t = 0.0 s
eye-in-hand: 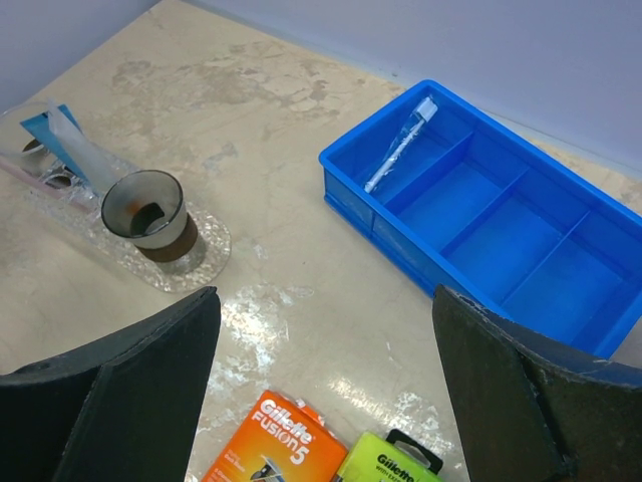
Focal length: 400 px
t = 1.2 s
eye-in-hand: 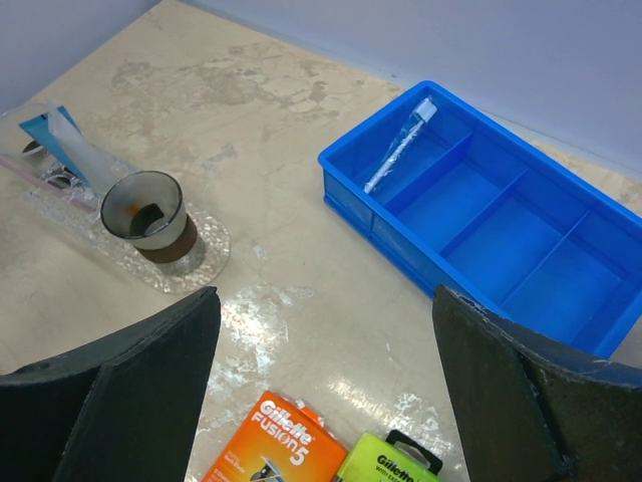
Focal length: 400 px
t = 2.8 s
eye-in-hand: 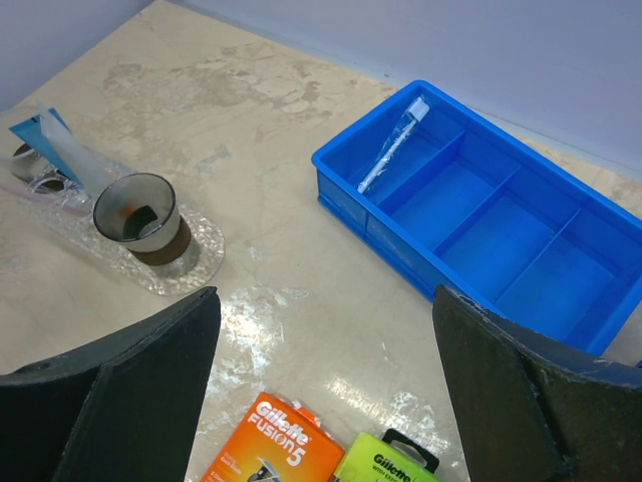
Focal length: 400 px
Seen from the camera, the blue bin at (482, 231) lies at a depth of 50 centimeters.
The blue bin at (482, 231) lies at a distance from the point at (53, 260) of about 54 centimeters.
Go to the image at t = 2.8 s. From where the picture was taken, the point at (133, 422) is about 8 centimeters away.
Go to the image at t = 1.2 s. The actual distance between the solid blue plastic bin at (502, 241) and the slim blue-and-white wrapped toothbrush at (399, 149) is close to 17 centimeters.
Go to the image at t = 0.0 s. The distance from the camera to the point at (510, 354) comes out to 9 centimeters.
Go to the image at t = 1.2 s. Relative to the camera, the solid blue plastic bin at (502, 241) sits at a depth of 49 centimeters.
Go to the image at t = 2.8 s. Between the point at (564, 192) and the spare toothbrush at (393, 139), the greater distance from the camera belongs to the spare toothbrush at (393, 139).
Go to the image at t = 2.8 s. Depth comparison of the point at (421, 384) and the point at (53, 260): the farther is the point at (53, 260).
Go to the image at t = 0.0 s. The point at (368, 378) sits 42 centimeters from the camera.
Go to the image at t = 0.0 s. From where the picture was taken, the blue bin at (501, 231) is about 50 centimeters away.
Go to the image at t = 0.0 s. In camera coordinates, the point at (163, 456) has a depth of 10 centimeters.
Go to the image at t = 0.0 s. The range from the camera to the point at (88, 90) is 64 centimeters.
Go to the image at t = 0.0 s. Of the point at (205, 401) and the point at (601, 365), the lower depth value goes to the point at (601, 365).
